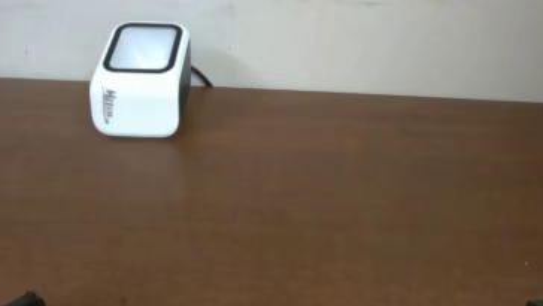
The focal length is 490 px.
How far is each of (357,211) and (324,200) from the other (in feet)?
0.099

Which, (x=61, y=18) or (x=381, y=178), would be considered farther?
(x=61, y=18)

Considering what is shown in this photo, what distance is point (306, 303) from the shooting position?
1.056ft

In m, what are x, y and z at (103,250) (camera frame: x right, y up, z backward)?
(-0.125, -0.072, -0.364)

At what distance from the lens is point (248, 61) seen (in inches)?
24.44

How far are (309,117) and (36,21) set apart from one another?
366 millimetres

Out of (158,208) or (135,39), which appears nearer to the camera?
(158,208)

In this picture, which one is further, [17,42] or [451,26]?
[17,42]

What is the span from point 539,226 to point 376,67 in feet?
0.944

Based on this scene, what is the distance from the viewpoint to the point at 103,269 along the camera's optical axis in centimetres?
34.6

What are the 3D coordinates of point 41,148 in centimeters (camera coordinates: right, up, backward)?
(-23.1, 0.5, -48.9)

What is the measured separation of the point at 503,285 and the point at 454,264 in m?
0.035

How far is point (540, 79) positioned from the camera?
1.984 ft

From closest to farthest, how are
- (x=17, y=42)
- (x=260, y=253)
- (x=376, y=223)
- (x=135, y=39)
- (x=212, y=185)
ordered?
(x=260, y=253) < (x=376, y=223) < (x=212, y=185) < (x=135, y=39) < (x=17, y=42)

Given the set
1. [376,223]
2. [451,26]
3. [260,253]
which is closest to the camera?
[260,253]

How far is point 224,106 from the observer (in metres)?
0.581

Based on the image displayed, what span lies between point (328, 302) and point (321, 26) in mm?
370

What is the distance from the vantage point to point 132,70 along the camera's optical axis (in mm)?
496

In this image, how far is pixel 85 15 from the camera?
60.4cm

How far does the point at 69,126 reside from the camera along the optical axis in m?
0.532

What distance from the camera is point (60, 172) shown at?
0.452m

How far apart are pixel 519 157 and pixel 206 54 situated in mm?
385

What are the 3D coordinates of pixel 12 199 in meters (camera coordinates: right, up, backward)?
(-0.220, -0.039, -0.416)
